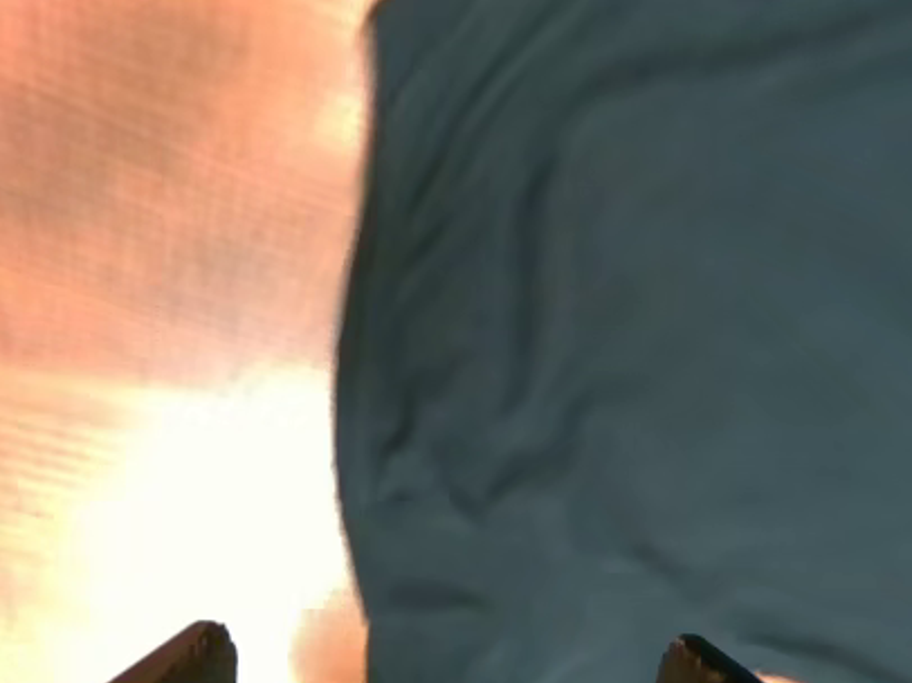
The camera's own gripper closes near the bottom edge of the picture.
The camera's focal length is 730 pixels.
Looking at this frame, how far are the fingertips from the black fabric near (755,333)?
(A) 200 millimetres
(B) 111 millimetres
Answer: (A)
